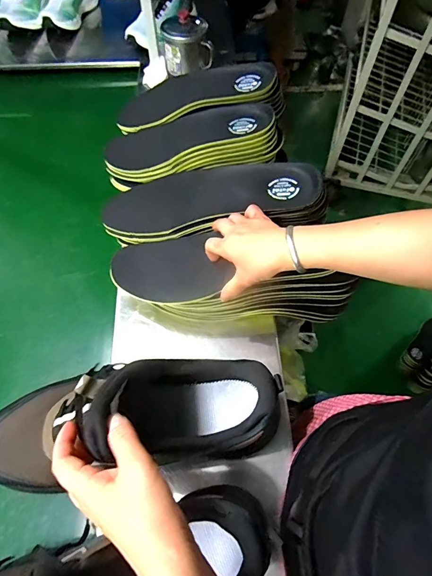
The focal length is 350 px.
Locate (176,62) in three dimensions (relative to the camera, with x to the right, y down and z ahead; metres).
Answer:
(-0.088, -0.504, 0.775)

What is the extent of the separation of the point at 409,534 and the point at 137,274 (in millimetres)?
404

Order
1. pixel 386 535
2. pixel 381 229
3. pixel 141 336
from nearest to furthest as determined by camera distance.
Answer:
pixel 386 535, pixel 381 229, pixel 141 336

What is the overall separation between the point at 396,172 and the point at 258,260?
135.0cm

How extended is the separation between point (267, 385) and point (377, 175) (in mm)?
1420

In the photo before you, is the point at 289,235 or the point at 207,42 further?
the point at 207,42

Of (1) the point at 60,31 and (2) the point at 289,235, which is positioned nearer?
(2) the point at 289,235

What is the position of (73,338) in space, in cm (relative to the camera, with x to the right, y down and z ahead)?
(-21.6, 7.7, 52.8)

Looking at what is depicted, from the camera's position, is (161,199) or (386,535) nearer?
(386,535)

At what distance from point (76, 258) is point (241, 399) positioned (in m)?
0.374

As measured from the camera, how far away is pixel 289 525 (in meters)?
0.323

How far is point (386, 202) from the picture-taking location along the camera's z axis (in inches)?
61.00

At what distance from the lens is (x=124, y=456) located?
0.254 meters

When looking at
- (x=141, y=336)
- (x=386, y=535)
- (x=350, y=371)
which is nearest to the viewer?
(x=386, y=535)

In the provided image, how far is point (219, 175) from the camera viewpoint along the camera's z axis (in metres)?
0.495

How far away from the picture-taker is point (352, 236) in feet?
1.101

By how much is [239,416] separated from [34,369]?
306 mm

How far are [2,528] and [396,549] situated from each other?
0.446 meters

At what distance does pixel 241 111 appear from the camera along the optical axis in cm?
53.2

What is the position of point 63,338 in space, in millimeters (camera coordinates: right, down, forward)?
(-233, 77, 528)

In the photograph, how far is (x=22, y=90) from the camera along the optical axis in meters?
0.846

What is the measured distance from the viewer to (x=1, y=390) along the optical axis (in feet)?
1.602

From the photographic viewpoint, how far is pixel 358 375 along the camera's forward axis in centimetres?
119.7
